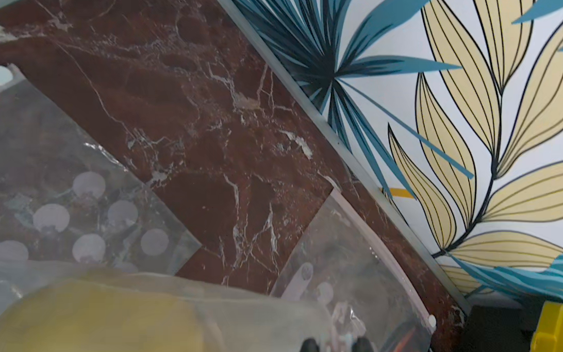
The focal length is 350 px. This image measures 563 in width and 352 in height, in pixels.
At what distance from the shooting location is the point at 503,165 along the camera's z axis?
1.269 ft

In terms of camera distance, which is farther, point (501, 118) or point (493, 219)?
point (493, 219)

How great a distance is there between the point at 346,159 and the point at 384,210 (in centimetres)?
10.6

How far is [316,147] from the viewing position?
489 mm

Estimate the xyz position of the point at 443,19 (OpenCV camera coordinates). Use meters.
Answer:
(0.162, -0.147, 0.318)

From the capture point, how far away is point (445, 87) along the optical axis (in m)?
0.366

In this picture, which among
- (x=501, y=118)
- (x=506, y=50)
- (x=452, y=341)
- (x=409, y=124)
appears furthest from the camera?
(x=452, y=341)

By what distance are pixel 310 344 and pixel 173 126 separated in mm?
349

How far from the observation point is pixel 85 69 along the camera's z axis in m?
0.373

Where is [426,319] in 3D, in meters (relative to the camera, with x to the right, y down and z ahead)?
(0.219, 0.201, 0.506)

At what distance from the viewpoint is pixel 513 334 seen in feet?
1.605

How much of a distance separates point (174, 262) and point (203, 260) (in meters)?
0.030

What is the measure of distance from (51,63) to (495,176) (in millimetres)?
500

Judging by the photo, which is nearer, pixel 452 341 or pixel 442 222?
pixel 442 222

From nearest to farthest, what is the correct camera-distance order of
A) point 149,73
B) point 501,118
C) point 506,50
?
point 506,50 < point 501,118 < point 149,73

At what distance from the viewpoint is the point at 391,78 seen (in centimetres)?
40.2

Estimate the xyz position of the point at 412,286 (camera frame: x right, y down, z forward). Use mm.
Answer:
(199, 155, 505)

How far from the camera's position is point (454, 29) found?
31.7 centimetres

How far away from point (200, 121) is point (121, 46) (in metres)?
0.106

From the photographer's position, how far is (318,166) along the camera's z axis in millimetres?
486

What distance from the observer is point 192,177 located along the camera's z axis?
40.5 centimetres

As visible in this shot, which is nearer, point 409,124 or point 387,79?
point 387,79

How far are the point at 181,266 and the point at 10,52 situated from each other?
24.1cm
